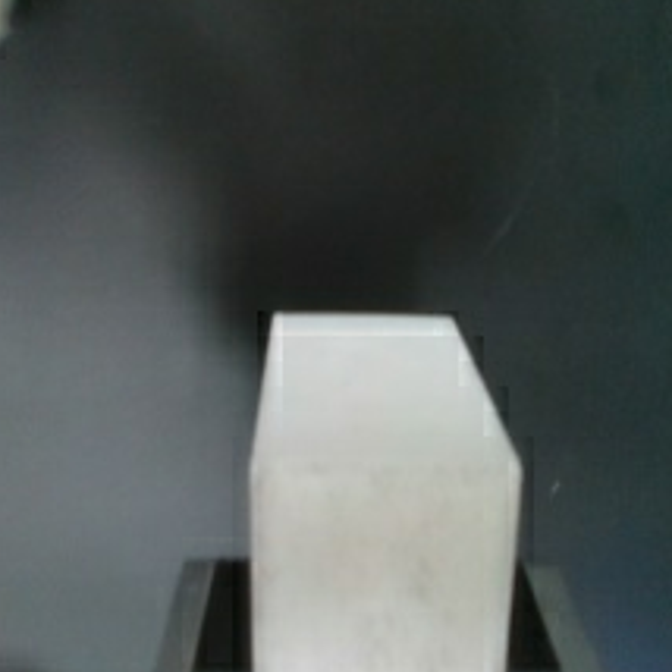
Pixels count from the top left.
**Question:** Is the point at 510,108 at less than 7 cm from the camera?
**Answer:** No.

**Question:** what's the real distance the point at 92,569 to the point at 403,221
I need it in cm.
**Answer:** 7.6

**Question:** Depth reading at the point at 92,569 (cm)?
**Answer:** 10.4

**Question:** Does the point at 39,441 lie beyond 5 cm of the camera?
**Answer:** Yes.

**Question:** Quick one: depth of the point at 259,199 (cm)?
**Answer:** 9.0

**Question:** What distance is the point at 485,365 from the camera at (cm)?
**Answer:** 11.3

